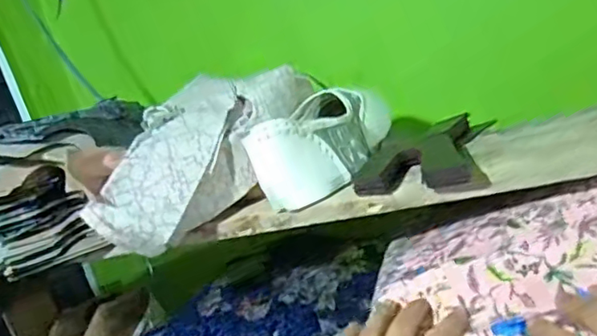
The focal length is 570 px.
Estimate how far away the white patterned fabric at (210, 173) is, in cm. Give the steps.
Edge pixels: (90, 225), (304, 75)
Physical size: about 27.0 cm
Size in the image = sqrt((304 - 90)^2 + (225 - 75)^2) = 261 px
Depth = focal length * physical size / size in the image = 570 * 27.0 / 261 = 59.0 cm
